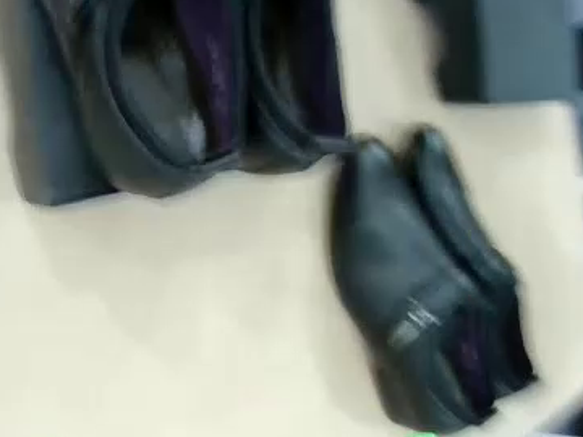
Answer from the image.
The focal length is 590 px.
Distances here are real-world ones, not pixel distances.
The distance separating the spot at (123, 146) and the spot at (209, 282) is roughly 0.182 meters.
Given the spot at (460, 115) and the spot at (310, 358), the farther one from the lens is the spot at (460, 115).
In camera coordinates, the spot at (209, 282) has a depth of 0.435 meters.
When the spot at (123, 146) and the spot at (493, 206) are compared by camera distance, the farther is the spot at (493, 206).
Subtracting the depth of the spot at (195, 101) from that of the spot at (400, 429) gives 0.236 meters.
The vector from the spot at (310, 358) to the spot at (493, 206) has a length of 0.302 meters.
